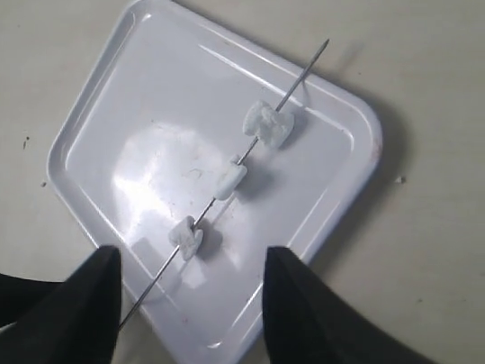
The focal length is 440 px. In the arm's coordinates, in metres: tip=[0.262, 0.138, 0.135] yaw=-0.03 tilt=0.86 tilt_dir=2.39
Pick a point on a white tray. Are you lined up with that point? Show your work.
White tray: pixel (149, 132)
Spot straight below the gripper: (376, 262)
Offset right in the picture ≈ -0.170 m
Offset up in the picture ≈ 0.091 m
Picture right, in the arm's axes = (cos(yaw), sin(yaw)) = (cos(-0.03), sin(-0.03)) = (1.000, -0.030)
Picture up, in the arm's axes = (-sin(yaw), cos(yaw)) = (0.030, 1.000)
Move = offset right × picture right + offset up × picture up = -0.170 × (1.000, -0.030) + 0.091 × (0.030, 1.000) = (-0.167, 0.096) m
New position = tip + move = (0.262, 0.138) + (-0.167, 0.096) = (0.095, 0.234) m
Length of the move = √((-0.167)² + 0.096²) = 0.193 m
Lined up (within 0.02 m)? 0.193 ≥ 0.02, so no
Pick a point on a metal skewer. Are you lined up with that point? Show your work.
Metal skewer: pixel (306, 72)
Spot straight below the gripper: (376, 262)
Offset right in the picture ≈ -0.034 m
Offset up in the picture ≈ 0.110 m
Picture right, in the arm's axes = (cos(yaw), sin(yaw)) = (cos(-0.03), sin(-0.03)) = (1.000, -0.030)
Picture up, in the arm's axes = (-sin(yaw), cos(yaw)) = (0.030, 1.000)
Move = offset right × picture right + offset up × picture up = -0.034 × (1.000, -0.030) + 0.110 × (0.030, 1.000) = (-0.031, 0.111) m
New position = tip + move = (0.262, 0.138) + (-0.031, 0.111) = (0.231, 0.249) m
Length of the move = √((-0.031)² + 0.111²) = 0.115 m
Lined up (within 0.02 m)? 0.115 ≥ 0.02, so no
